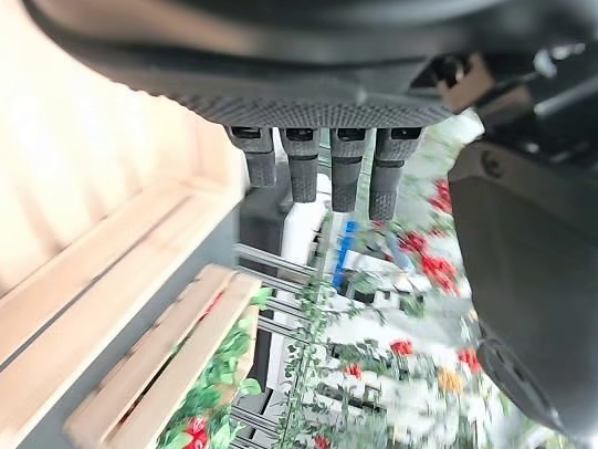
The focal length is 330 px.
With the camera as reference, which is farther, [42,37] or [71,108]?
[71,108]

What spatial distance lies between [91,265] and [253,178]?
329mm

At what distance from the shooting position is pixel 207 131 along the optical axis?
46.8 centimetres

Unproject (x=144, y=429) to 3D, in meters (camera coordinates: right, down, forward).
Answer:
(-0.228, 0.303, 0.500)

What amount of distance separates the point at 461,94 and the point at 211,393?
803 mm

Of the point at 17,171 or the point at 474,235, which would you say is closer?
the point at 474,235

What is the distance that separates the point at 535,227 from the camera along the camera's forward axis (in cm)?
6.3

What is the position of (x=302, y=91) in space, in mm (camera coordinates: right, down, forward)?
(1, -24, 61)

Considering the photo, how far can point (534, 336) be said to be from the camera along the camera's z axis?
7.6 centimetres

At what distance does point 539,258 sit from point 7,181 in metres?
0.399

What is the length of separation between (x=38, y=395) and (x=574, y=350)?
382mm

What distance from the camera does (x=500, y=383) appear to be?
0.096 meters

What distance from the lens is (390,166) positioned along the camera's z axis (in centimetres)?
13.5

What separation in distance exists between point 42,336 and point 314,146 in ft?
1.136

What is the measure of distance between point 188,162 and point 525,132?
1.597ft

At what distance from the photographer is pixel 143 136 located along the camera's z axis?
0.457 metres

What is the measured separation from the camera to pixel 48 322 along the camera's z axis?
0.341 meters

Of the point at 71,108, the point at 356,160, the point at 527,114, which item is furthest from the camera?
the point at 71,108

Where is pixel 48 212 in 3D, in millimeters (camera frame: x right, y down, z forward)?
(-258, -12, 360)

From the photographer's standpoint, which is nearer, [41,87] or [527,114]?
[527,114]

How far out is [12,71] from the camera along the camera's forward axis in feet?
0.959

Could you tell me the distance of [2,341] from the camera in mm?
320

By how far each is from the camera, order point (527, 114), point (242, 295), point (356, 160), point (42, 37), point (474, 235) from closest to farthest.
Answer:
1. point (527, 114)
2. point (474, 235)
3. point (356, 160)
4. point (42, 37)
5. point (242, 295)
